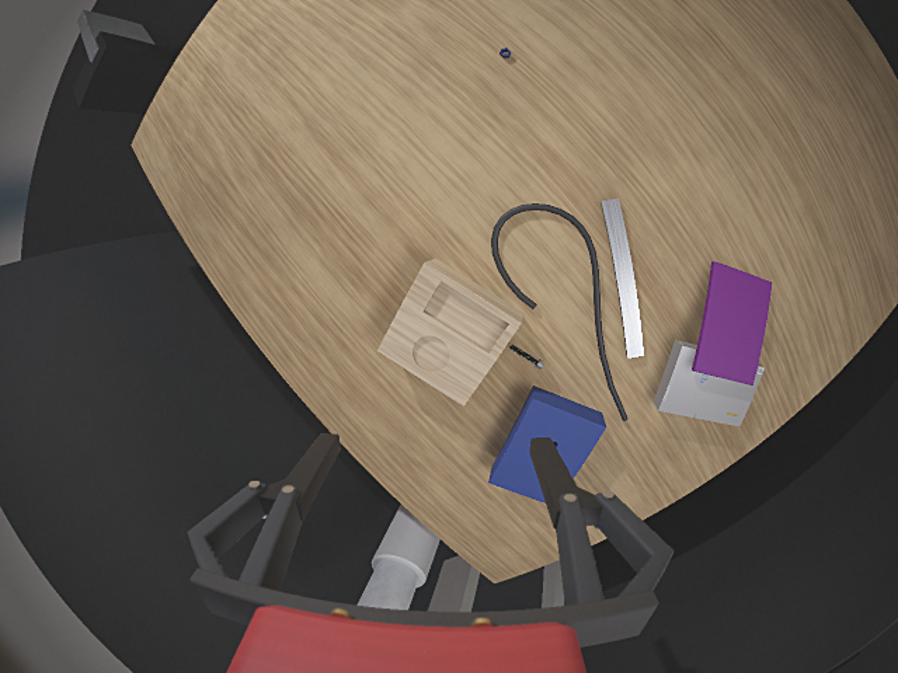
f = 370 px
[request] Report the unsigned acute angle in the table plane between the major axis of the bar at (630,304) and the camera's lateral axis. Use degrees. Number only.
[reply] 75
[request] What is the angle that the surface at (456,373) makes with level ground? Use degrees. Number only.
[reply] 0
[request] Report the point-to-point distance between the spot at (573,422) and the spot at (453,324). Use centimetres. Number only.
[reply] 15
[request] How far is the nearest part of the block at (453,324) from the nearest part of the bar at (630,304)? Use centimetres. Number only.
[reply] 9
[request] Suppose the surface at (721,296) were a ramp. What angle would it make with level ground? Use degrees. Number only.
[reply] 14
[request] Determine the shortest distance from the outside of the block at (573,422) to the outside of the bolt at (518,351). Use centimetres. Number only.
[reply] 2
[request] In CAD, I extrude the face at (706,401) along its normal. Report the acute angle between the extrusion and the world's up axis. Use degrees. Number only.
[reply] 0
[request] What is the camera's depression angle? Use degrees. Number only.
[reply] 68
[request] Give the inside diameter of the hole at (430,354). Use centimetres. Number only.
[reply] 4
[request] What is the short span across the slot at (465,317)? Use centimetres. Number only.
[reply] 3
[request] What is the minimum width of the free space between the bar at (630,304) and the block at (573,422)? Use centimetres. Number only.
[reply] 7
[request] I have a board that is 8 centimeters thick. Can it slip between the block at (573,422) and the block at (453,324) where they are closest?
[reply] no
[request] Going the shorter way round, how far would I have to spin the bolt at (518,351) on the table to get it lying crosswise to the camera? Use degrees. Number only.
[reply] 29
